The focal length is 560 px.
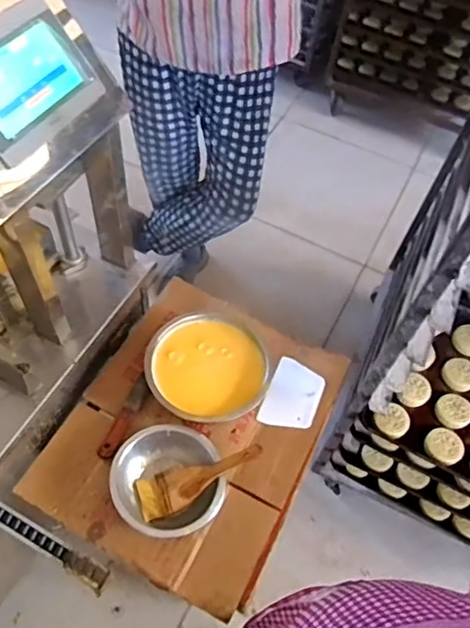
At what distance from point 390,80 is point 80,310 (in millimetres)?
1860

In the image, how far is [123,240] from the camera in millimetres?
1025

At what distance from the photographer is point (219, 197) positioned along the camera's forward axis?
1.390m

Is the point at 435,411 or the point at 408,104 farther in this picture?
the point at 408,104

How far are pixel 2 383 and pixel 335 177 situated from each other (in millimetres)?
1540

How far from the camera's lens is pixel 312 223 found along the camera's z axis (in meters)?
2.039

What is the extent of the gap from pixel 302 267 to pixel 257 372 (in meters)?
0.880

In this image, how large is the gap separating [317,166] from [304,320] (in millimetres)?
639

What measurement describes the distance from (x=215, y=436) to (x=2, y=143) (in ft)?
2.006

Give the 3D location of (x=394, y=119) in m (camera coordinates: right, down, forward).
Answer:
(0.681, -0.835, 2.434)

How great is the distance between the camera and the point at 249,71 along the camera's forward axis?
1169 mm

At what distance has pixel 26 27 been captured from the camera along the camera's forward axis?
0.715 meters

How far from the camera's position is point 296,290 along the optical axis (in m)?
1.834

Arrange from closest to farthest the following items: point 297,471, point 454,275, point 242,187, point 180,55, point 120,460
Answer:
point 454,275 → point 120,460 → point 297,471 → point 180,55 → point 242,187

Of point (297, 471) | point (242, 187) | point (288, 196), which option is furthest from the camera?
point (288, 196)

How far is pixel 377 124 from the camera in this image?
2457 mm

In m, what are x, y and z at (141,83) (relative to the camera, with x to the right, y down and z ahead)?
(-0.211, -0.518, 1.245)

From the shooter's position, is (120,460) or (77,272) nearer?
(120,460)

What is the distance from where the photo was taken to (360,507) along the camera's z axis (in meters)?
1.458

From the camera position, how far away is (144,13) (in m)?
1.082

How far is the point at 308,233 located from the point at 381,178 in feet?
1.284

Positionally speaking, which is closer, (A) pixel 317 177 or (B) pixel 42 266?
(B) pixel 42 266

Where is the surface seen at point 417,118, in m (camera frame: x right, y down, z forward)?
(0.768, -0.825, 2.401)
